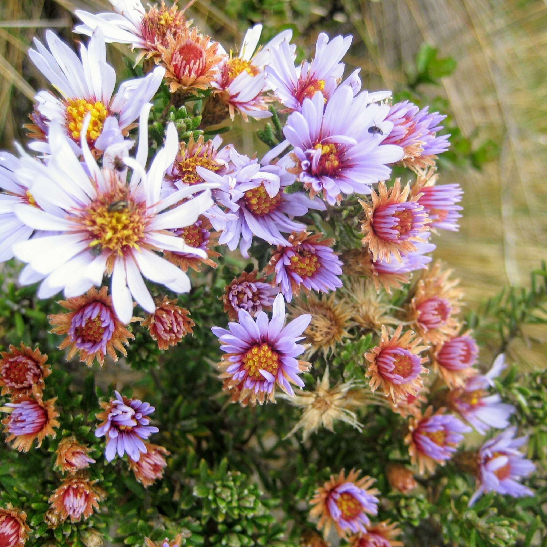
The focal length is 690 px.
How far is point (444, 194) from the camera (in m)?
0.159
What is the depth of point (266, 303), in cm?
15.3
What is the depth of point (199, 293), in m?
0.171
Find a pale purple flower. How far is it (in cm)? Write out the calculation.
Pixel: (87, 93)
Opposite edges: (28, 53), (133, 121)
Span in pixels = √((133 − 28)² + (121 − 53)²) = 125 px
Physical span ≈ 2.6 cm
Depth = focal length × physical span ÷ span in pixels = 690 × 2.6 ÷ 125 = 14.4 cm
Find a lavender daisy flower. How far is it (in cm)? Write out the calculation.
Pixel: (259, 202)
Opposite edges: (198, 167), (300, 231)
Span in pixels = √((300 − 198)² + (231 − 167)²) = 120 px
Physical span ≈ 2.6 cm
Depth = focal length × physical span ÷ span in pixels = 690 × 2.6 ÷ 120 = 14.9 cm
